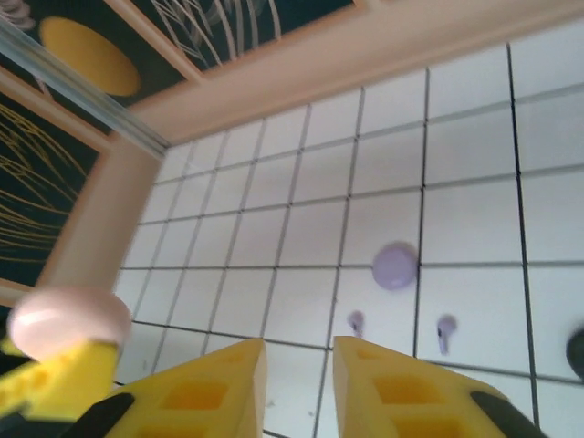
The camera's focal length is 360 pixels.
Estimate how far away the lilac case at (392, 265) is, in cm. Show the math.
Real span ~ 4.9 cm
Opposite edges: (371, 265), (417, 265)
Apparent span = 417 - 371 = 46 px
Distance = focal length * real span / apparent span = 360 * 4.9 / 46 = 38.3 cm
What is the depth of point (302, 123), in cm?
61.7
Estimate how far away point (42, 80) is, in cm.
70.5
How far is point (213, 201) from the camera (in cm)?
66.2
